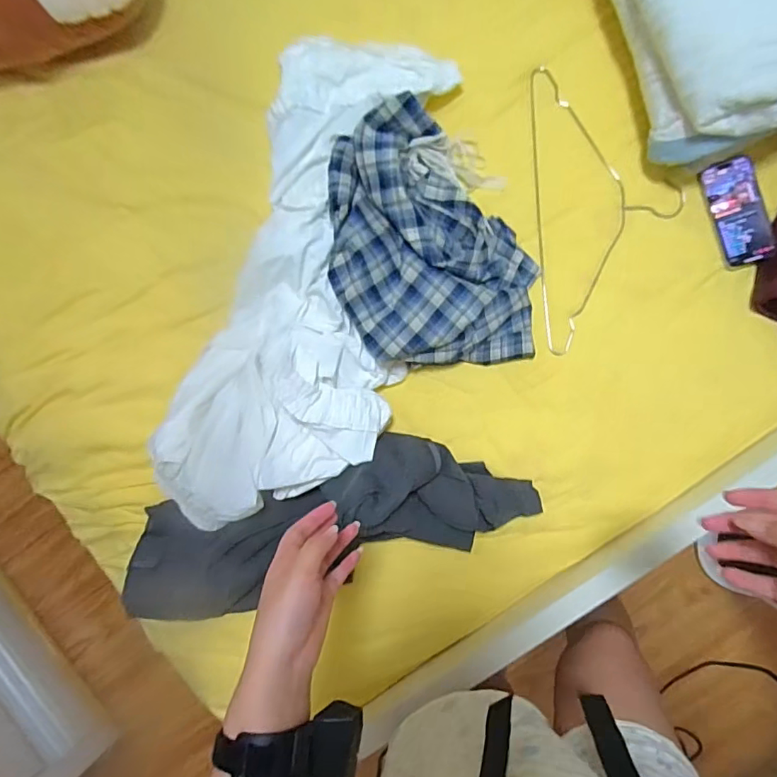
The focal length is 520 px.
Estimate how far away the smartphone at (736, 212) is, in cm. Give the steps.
Edges: (722, 161), (755, 264)
Physical size across the line of sight ≈ 14.8 cm
Size in pixels = √((755 − 722)² + (264 − 161)²) = 108 px
Distance from the camera = focal length × physical size ÷ size in pixels = 520 × 14.8 ÷ 108 = 71.3 cm
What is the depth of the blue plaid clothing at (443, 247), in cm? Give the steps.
Edges: (371, 110), (529, 359)
Physical size across the line of sight ≈ 38.9 cm
Size in pixels = √((529 − 371)² + (359 − 110)²) = 295 px
Distance from the camera = focal length × physical size ÷ size in pixels = 520 × 38.9 ÷ 295 = 68.6 cm
